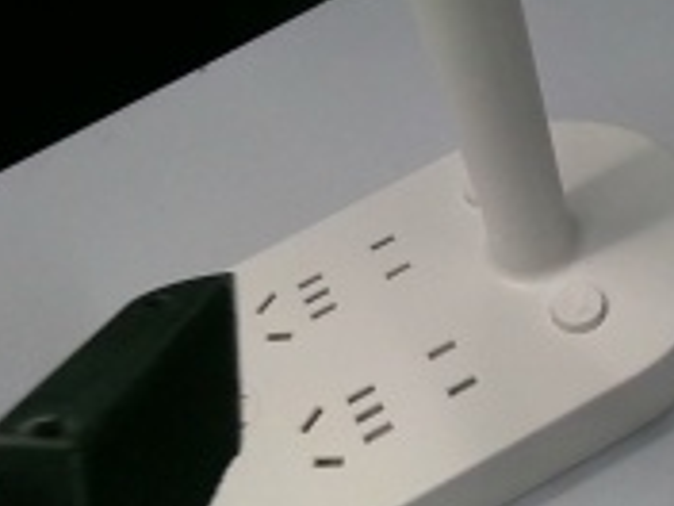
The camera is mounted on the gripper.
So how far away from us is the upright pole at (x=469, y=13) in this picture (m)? Close to 0.162 m.
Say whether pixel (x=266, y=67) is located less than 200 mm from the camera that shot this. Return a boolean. false
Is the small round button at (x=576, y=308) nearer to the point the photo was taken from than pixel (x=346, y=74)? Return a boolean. true
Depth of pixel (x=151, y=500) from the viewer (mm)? That's 77 mm.
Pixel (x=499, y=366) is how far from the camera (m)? Estimated at 0.213 m.
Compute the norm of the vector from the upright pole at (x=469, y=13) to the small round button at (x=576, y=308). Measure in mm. They're about 88 mm apart.
